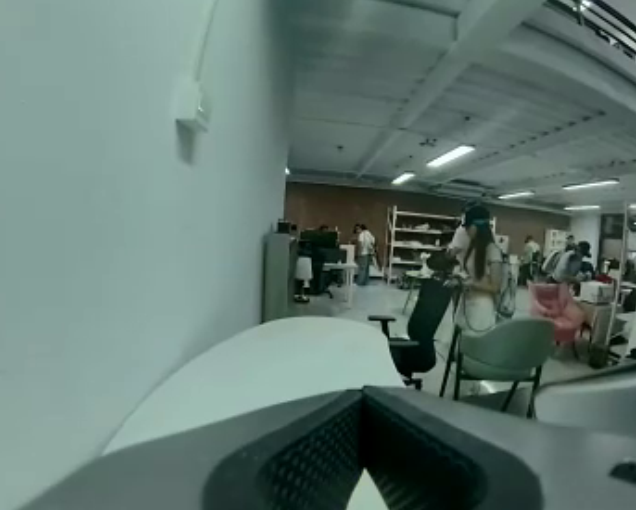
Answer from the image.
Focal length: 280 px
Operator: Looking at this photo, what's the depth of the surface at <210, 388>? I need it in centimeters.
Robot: 55.4 cm
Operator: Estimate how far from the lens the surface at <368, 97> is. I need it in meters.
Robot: 2.891 m
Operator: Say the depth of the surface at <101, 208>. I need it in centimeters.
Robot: 36.2 cm
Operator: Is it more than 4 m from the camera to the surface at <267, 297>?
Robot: nope
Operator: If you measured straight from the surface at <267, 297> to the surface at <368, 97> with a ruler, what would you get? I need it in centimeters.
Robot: 252.4 cm
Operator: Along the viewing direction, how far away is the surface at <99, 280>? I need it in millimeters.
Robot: 367 mm
